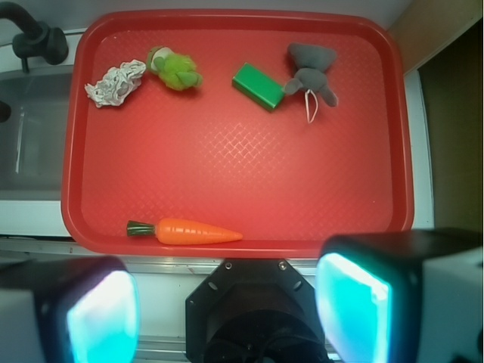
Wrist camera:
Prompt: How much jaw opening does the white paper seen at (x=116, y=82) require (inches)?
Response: 1.3 in.

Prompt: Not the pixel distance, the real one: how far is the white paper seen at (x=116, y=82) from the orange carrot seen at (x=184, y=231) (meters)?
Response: 0.178 m.

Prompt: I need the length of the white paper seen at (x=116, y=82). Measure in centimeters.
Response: 7.5 cm.

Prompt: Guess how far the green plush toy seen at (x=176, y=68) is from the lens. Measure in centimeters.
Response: 26.8 cm.

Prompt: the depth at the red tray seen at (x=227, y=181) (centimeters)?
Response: 29.5 cm.

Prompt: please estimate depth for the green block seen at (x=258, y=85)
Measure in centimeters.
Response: 29.2 cm.

